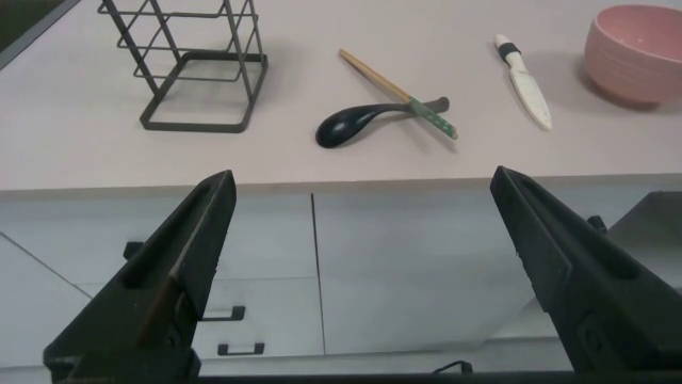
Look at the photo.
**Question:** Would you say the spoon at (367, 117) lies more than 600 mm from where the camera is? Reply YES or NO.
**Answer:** NO

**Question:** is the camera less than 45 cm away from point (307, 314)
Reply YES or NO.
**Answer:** NO

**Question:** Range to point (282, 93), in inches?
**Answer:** Point (282, 93) has a depth from the camera of 15.6 in.

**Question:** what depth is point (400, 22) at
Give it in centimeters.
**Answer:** The camera sees point (400, 22) at a depth of 53.8 cm.

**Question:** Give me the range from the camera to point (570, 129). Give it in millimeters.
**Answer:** Along the camera's viewing axis, point (570, 129) is 381 mm out.

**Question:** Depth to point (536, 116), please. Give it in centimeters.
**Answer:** The camera sees point (536, 116) at a depth of 38.8 cm.

